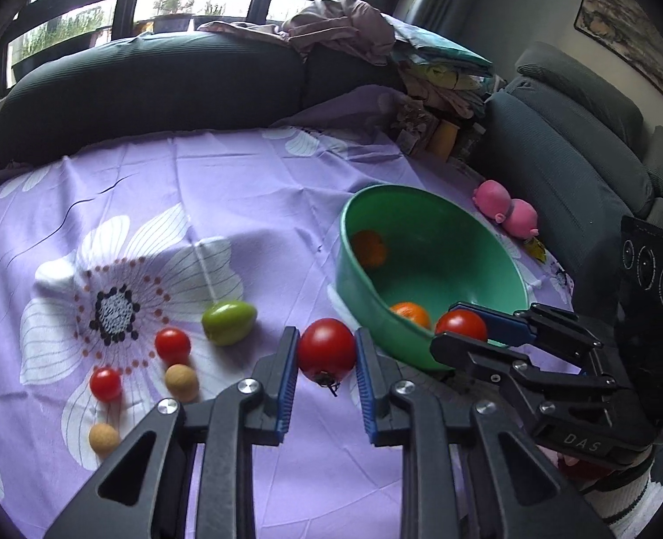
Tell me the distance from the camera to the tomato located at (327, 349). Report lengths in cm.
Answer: 10.4 cm
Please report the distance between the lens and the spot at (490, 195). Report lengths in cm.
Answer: 49.8 cm
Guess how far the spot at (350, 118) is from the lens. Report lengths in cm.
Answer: 54.5 cm
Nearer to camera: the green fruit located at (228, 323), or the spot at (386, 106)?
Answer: the green fruit located at (228, 323)
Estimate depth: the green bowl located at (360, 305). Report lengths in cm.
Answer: 19.8 cm
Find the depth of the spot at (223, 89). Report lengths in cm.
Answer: 40.8 cm
